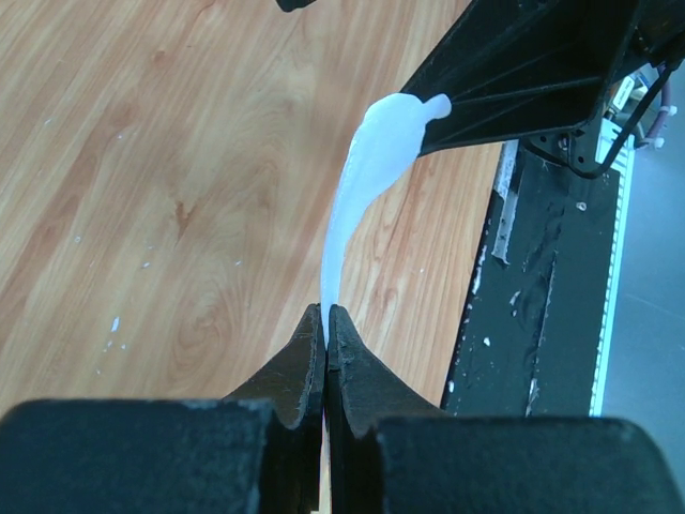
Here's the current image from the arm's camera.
- For this photo, is pixel (223, 103) or pixel (153, 364) closer to the camera?
- Pixel (153, 364).
- So how far away from us is pixel (318, 212) in this picture in mm?
- Approx. 316 millimeters.
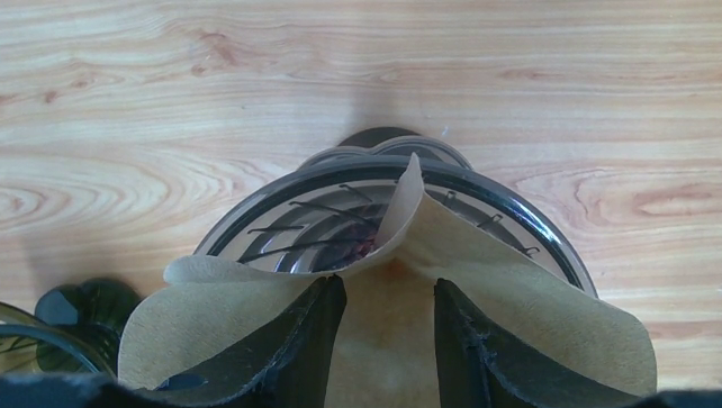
- For this photo, is pixel (424, 313) or pixel (95, 45) closer to the camera?
- Pixel (424, 313).
- So how far away from us is pixel (710, 310) in this picture in mm?
- Approx. 321 millimeters.
